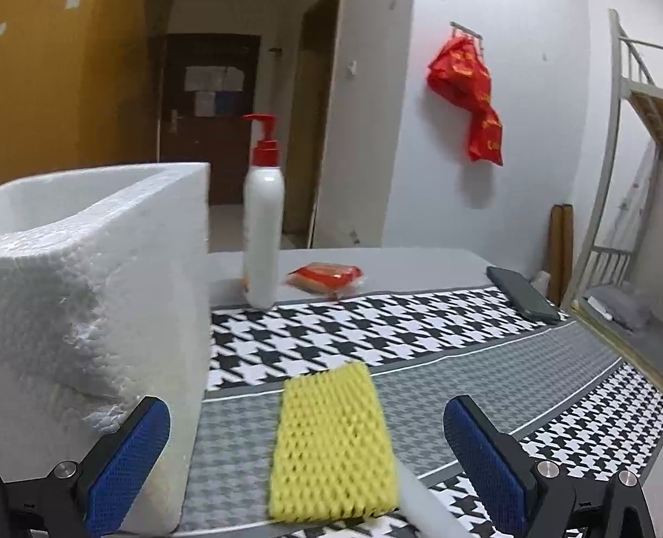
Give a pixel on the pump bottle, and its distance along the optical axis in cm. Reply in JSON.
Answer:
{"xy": [262, 228], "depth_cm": 31.1}

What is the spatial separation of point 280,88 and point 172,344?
11.030ft

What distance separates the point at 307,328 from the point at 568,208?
2375 millimetres

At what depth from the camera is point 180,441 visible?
14.7cm

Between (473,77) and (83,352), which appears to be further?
(473,77)

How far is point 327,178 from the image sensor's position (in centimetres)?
201.5

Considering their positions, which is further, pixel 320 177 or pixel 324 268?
pixel 320 177

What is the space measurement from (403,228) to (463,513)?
1.40 meters

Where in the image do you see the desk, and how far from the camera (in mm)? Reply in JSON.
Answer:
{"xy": [492, 358], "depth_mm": 316}

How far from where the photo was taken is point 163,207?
0.412ft

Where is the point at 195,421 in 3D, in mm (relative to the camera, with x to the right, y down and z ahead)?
(-87, 97, 183)

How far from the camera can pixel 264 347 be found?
288mm

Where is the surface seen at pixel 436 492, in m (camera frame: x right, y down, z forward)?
(0.071, 0.140, 0.170)

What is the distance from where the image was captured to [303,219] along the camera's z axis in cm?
290.3

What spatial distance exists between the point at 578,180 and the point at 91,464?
2.70 metres

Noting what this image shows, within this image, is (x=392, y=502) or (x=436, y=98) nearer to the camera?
(x=392, y=502)

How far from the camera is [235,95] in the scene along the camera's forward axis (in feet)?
10.61

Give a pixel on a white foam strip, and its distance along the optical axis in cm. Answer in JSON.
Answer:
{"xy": [432, 511], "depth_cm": 14.7}

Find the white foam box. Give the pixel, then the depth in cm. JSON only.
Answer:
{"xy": [49, 325], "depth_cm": 6.2}

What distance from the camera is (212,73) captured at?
9.922ft

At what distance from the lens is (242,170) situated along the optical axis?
3.62 metres
